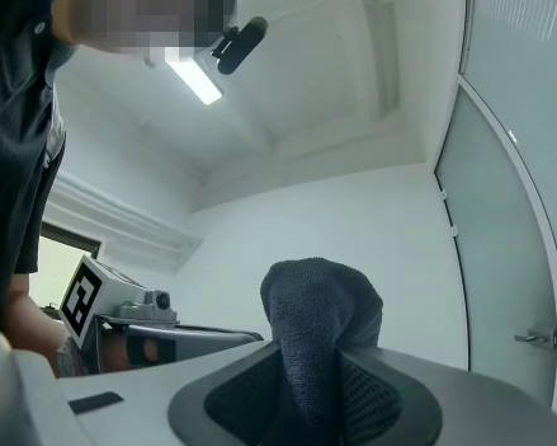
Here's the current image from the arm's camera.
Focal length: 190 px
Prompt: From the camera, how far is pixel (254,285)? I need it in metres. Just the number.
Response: 1.87

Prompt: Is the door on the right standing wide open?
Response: No, it's shut.

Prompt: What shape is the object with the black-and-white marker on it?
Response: A cube

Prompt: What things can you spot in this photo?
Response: Dark towel, person, glass door, ceiling light, marker cube, window

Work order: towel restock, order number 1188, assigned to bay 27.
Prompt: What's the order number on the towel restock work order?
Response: The order number is 1188.

